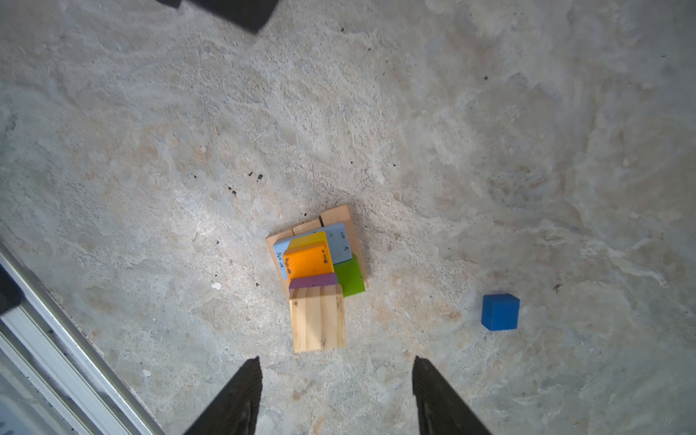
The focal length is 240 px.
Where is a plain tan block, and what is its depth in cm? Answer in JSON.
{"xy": [317, 320], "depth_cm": 13.3}
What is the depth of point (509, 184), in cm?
23.5
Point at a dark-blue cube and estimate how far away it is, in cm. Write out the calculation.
Position in the image: (500, 312)
Edges: (500, 294), (500, 330)
Size in the image = 330 - 294 = 36 px
Real size ≈ 3.4 cm
Distance from the camera = focal length × real size / size in the image = 240 × 3.4 / 36 = 22.7 cm
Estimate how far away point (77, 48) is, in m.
0.187
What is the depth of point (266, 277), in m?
0.232
